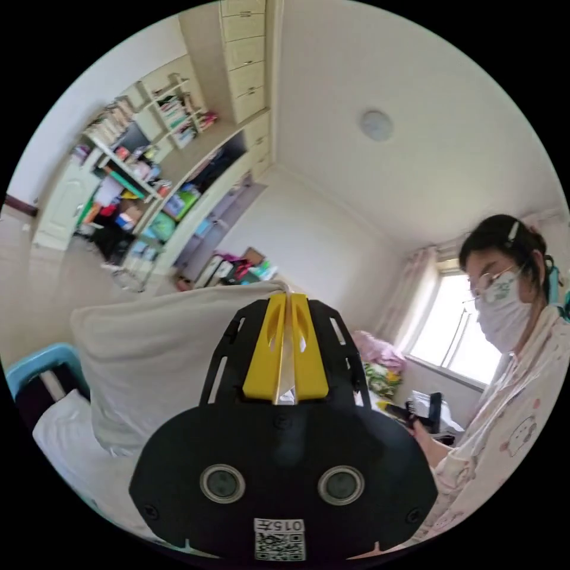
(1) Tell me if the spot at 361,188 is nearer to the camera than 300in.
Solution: Yep
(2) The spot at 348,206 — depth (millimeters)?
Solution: 3725mm
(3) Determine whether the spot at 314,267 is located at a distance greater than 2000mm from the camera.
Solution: Yep
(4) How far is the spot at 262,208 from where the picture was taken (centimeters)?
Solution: 384.7cm
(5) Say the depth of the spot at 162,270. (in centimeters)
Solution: 317.0cm
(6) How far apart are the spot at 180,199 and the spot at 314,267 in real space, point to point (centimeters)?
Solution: 320.3cm
